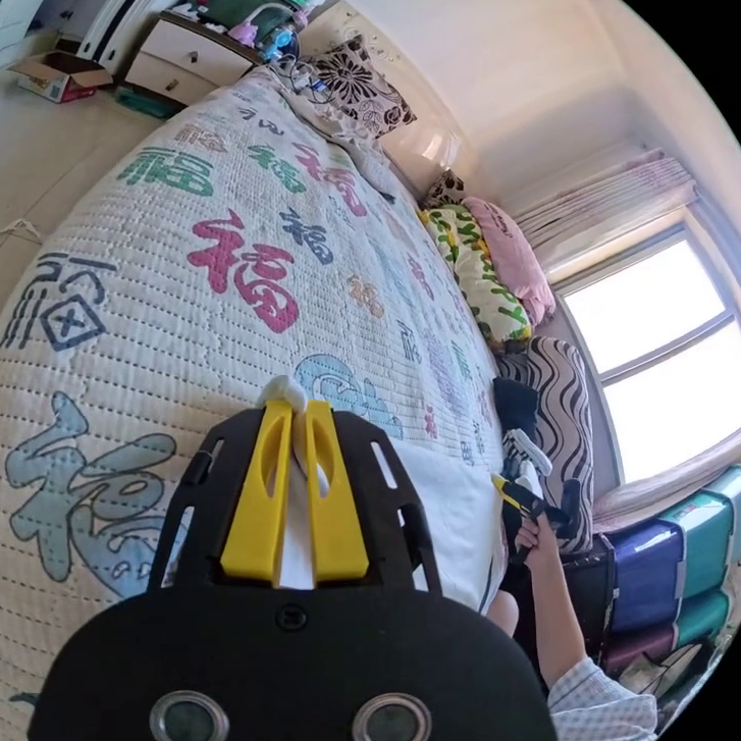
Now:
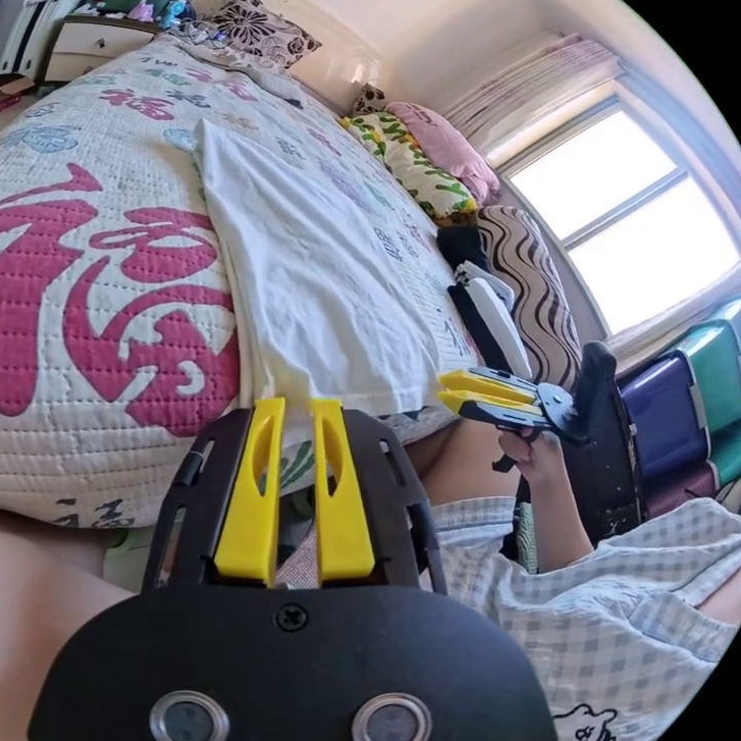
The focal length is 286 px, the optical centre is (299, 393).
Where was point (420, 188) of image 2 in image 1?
[483, 306]
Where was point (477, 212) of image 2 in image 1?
[531, 341]
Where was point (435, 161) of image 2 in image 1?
[502, 277]
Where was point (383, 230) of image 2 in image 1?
[466, 438]
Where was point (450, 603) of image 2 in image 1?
on the gripper
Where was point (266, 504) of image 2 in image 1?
moved
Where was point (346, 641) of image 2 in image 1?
on the gripper
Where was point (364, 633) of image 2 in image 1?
on the gripper
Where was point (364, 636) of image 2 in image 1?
on the gripper
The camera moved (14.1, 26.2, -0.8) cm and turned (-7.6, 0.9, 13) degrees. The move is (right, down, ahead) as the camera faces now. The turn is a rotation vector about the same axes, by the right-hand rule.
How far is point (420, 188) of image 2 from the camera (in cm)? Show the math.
Same point in image 1: (483, 306)
Lens distortion: too large to triangulate
Depth ~ 114.5 cm
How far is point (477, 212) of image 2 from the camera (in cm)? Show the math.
Same point in image 1: (531, 341)
Lens distortion: too large to triangulate
Depth ~ 113.2 cm
